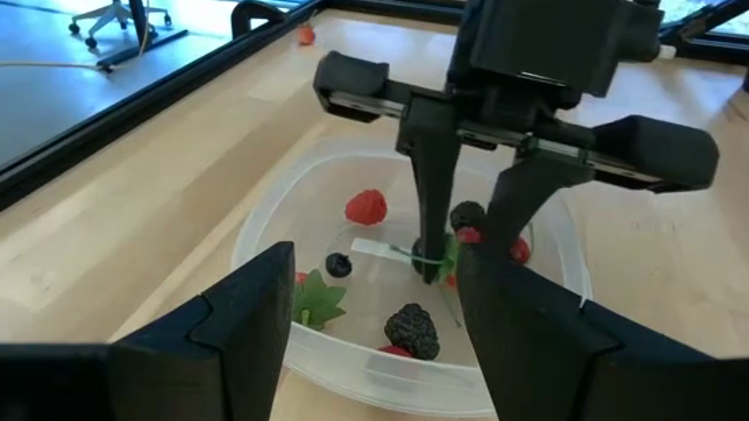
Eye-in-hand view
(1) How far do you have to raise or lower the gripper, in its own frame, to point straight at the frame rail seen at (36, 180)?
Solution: down by 2.0 inches
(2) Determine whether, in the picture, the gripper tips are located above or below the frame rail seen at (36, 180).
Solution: below
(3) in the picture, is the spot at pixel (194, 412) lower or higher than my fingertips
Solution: lower
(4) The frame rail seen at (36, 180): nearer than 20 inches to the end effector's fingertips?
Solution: yes
